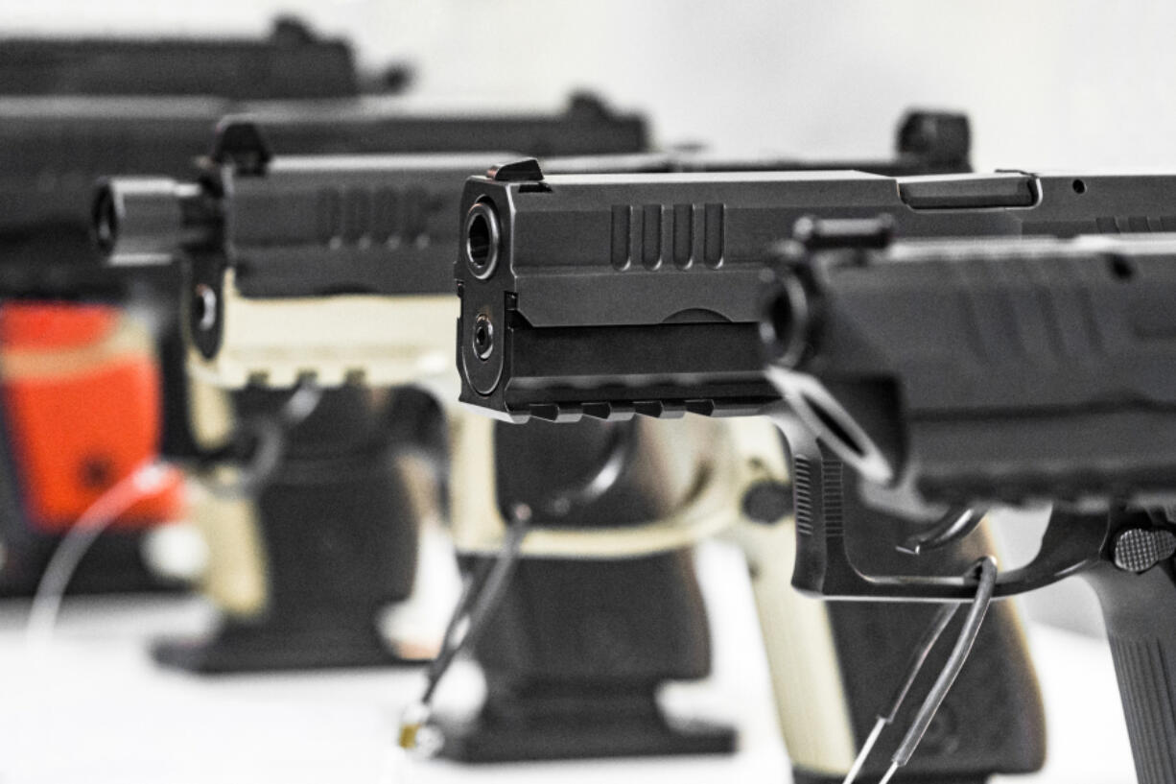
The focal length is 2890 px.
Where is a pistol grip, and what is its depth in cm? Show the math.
Position in the image: (868, 670)
Opposite edges: (760, 621), (1042, 750)
Span in the image = sqrt((1042 - 760)^2 + (750 - 621)^2) = 310 px
Actual span: about 7.0 cm
Depth = focal length * actual span / span in the image = 2890 * 7.0 / 310 = 65.3 cm
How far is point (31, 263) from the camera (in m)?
0.913
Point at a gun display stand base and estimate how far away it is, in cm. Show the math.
Position in the image: (578, 732)
Opposite edges: (442, 732), (734, 730)
Span in the image = sqrt((734 - 442)^2 + (732 - 730)^2) = 292 px
Actual span: about 8.0 cm
Depth = focal length * actual span / span in the image = 2890 * 8.0 / 292 = 79.2 cm
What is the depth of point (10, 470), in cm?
112.3
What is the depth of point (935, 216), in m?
0.560
